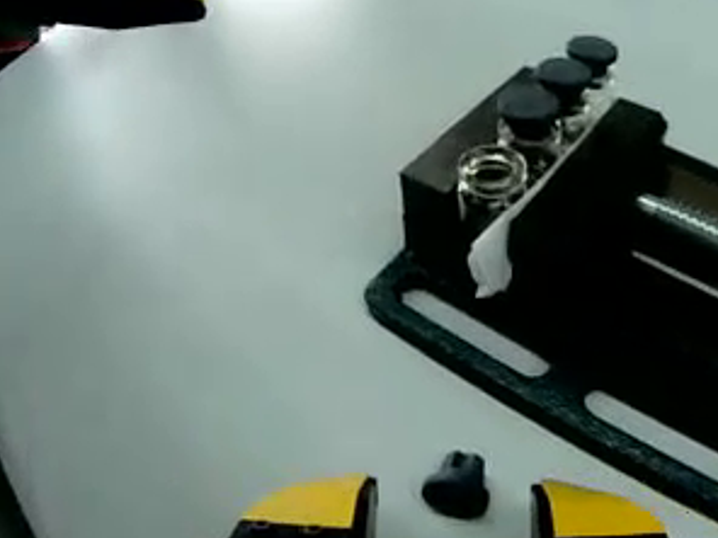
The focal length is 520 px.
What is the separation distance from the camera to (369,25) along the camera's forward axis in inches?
13.16

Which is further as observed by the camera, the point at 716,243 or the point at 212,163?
the point at 212,163

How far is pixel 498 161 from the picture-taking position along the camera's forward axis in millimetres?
146

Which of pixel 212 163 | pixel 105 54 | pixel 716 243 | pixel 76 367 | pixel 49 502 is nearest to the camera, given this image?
pixel 716 243

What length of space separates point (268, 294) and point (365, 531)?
0.396ft

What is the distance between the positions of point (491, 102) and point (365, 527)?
147mm

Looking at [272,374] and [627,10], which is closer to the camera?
[272,374]

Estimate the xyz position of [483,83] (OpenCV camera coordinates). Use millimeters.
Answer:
(66, -101, 261)

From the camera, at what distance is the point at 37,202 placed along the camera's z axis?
288mm

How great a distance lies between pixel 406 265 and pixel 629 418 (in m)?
0.09

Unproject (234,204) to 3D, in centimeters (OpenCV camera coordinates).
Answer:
(-6.0, -3.0, 23.9)

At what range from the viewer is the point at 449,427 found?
0.15 meters

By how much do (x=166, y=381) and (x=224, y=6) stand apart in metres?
0.38

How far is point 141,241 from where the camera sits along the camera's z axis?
238 millimetres

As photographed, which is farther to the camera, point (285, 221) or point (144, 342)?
point (285, 221)

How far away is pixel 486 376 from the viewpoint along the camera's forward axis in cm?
15.4

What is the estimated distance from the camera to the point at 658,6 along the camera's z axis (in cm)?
29.5

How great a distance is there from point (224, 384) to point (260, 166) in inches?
4.69

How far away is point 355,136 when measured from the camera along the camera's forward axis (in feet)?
0.83

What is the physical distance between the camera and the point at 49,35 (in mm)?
561

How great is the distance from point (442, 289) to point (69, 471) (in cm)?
16.2

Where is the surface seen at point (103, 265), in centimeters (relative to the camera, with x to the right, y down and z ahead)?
(-12.8, 0.0, 23.4)

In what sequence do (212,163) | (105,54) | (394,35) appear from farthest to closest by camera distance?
1. (105,54)
2. (394,35)
3. (212,163)
